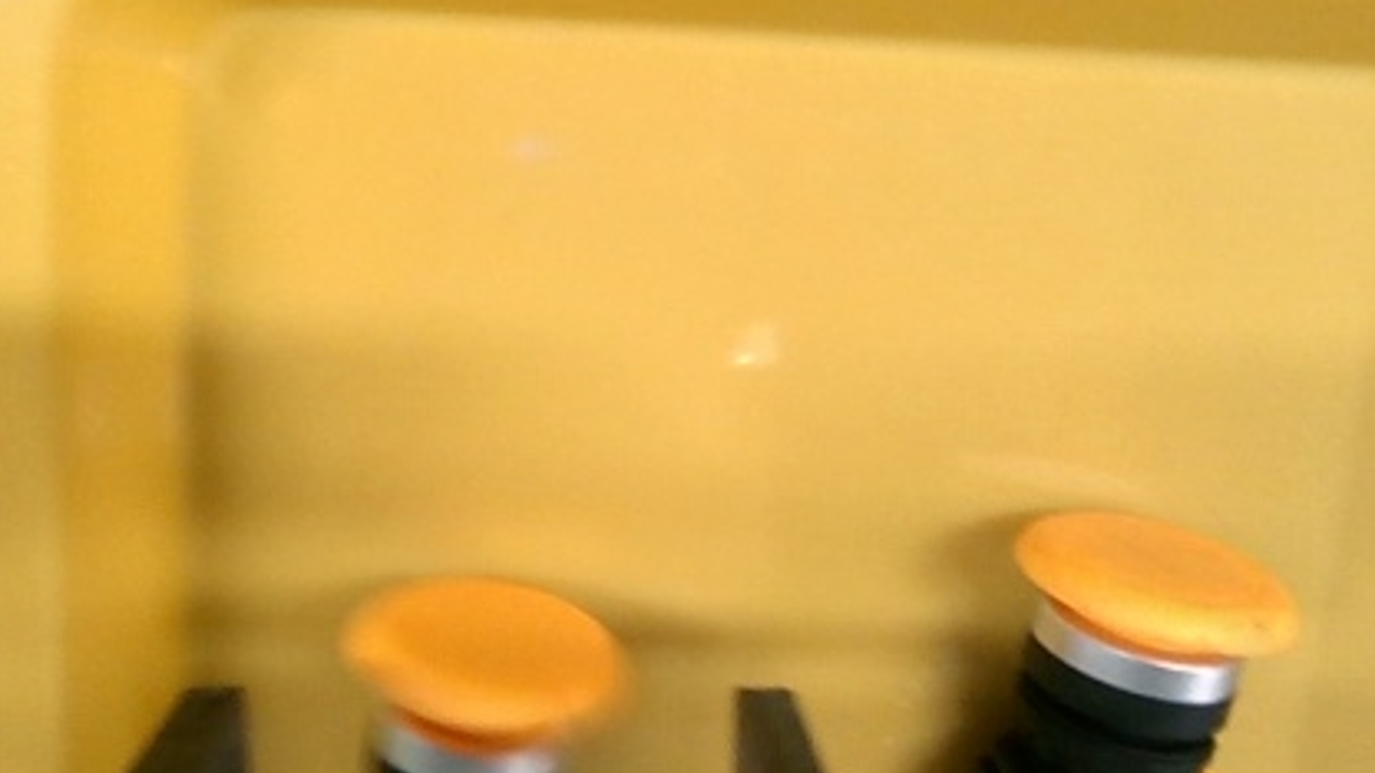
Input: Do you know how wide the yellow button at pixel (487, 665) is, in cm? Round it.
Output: 4 cm
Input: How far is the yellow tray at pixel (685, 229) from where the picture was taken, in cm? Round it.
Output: 20 cm
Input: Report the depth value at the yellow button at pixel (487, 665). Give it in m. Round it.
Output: 0.18 m
